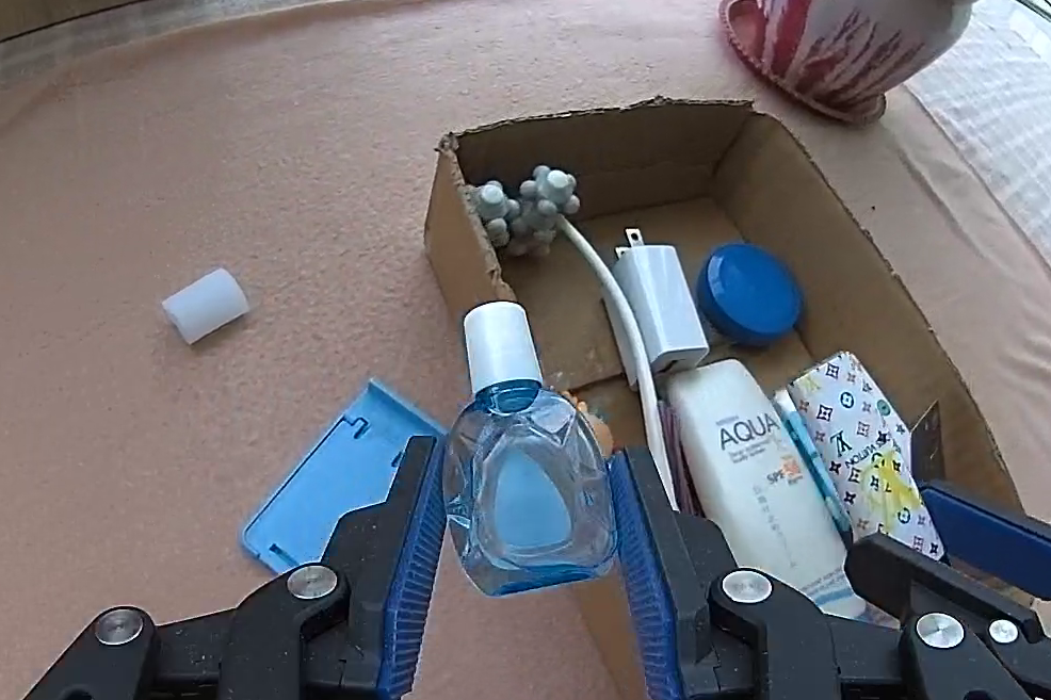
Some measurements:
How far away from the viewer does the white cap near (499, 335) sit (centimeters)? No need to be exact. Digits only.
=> 12
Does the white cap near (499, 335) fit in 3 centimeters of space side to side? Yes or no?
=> Yes
